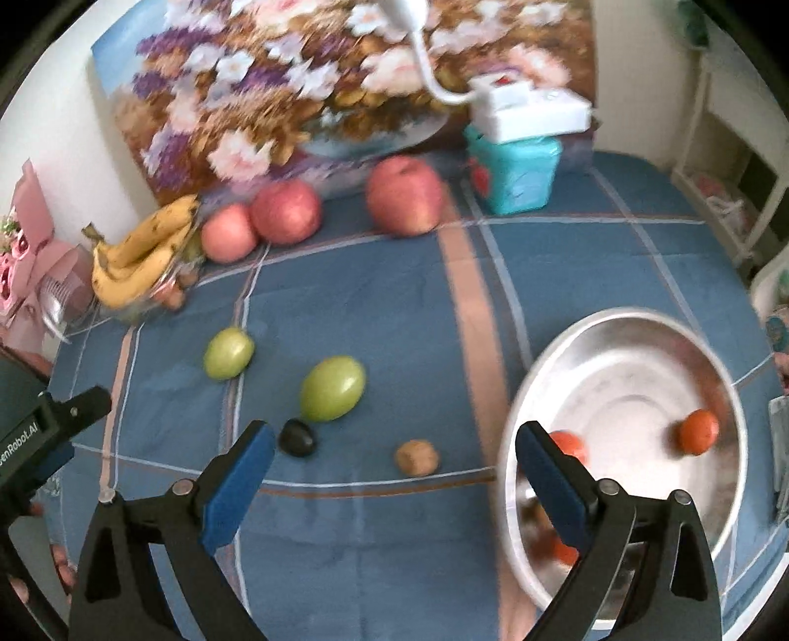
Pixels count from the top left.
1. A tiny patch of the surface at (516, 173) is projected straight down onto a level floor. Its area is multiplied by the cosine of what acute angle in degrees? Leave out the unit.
89
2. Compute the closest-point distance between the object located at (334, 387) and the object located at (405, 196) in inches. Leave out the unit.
5
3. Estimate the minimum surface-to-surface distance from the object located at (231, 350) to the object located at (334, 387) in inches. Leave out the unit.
3
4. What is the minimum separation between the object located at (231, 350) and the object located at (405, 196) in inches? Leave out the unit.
6
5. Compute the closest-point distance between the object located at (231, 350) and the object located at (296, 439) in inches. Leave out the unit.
3
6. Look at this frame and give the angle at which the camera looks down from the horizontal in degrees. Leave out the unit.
59
